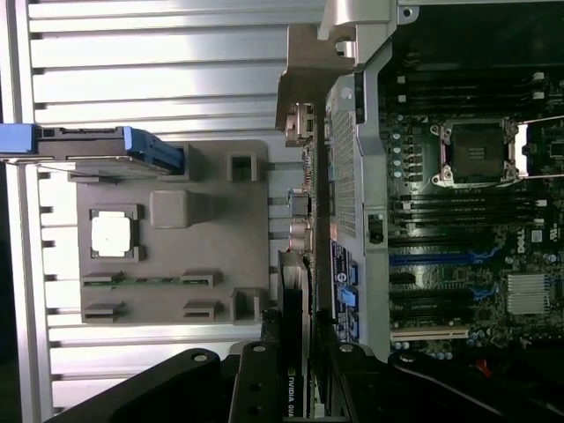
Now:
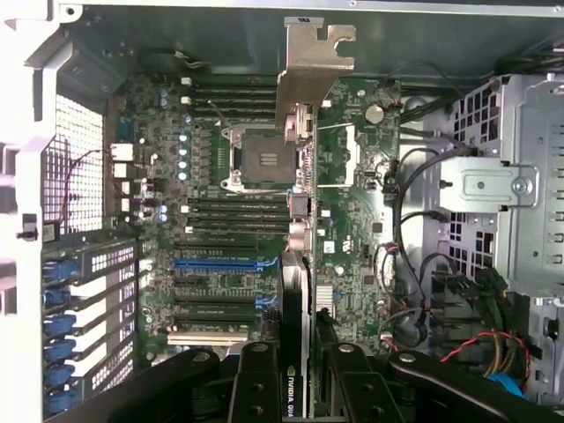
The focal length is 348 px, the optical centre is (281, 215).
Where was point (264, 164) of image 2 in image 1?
[472, 158]
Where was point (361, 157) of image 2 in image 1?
out of view
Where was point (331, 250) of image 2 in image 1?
[539, 239]
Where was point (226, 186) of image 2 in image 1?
[436, 182]
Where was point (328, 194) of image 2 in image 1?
[533, 184]
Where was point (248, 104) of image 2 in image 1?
[453, 100]
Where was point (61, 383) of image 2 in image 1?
hidden
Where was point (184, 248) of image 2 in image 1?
[398, 246]
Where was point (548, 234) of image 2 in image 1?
out of view
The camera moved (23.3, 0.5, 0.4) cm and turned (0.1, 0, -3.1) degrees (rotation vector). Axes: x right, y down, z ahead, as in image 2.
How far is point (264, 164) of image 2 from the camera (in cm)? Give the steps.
Match in image 1: (472, 158)
Lens distortion: small
Corrected for the turn = (472, 158) rotated by (-0.1, 0, 3.1) degrees = (475, 169)
Disparity in x = 475 - 264 = 211 px
Pixels from centre = 475 - 281 = 194 px
Depth = (focal length * move right - pixels from centre * move ahead) / disparity = (348 * 23.3 - 194 * 0.4) / 211 = (8108.4 - 77.6) / 211 = 8030.8 / 211 = 38.1 cm
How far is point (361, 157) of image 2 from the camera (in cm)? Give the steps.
Match in image 1: out of view, so can't triangulate
Estimated depth: about 37.8 cm
